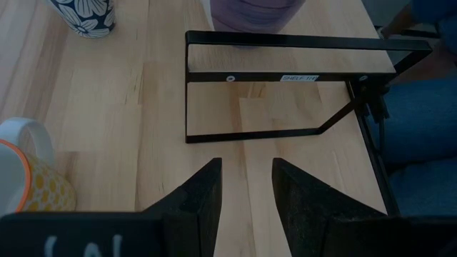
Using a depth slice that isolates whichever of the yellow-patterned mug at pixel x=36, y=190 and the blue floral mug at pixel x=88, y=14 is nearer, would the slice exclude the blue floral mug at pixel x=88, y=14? yes
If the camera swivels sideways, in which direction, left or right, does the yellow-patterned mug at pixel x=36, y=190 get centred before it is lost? left
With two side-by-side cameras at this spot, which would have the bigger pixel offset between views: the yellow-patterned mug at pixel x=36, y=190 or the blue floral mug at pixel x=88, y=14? the yellow-patterned mug
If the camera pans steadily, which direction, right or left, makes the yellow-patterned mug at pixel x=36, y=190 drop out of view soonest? right
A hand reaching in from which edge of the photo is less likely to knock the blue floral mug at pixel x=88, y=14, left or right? right
